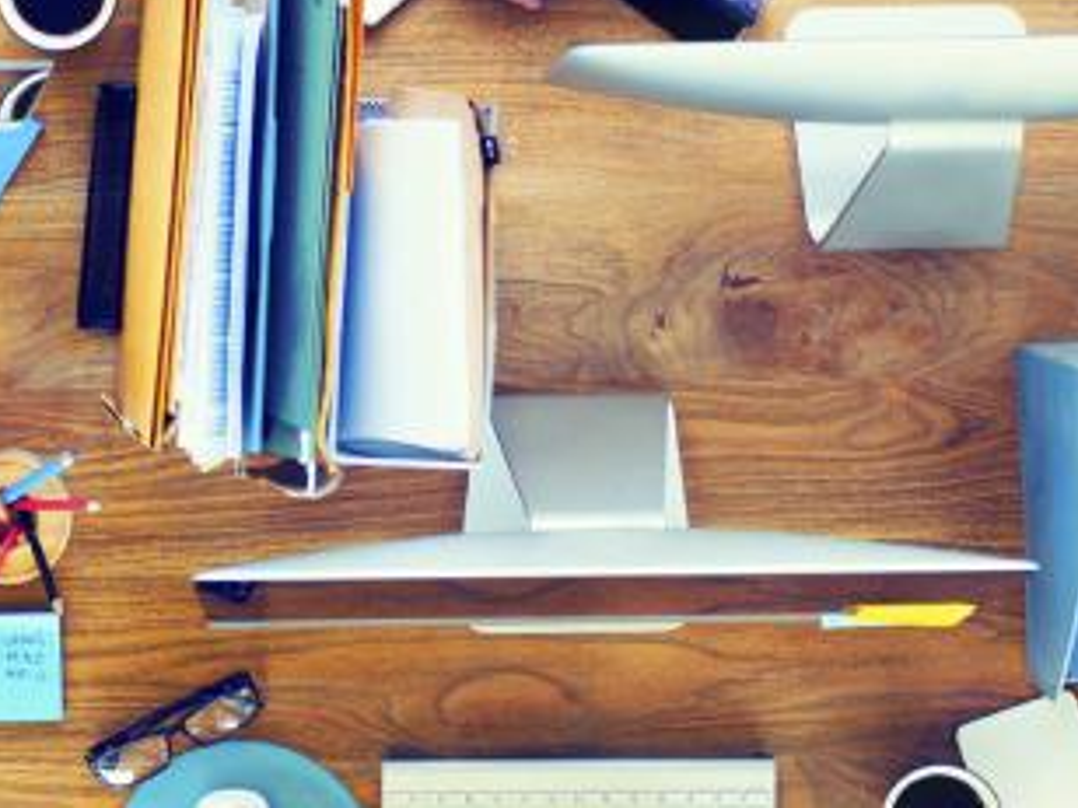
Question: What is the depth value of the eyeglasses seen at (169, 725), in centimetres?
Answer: 199.9 centimetres

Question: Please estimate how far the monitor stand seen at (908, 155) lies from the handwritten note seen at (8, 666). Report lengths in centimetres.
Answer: 71.8 centimetres

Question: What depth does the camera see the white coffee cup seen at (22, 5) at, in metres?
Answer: 1.967 metres

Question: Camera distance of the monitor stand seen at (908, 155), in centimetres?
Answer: 188.6 centimetres

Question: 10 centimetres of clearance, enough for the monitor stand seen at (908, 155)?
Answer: No

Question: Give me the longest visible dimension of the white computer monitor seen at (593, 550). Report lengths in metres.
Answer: 0.540 metres

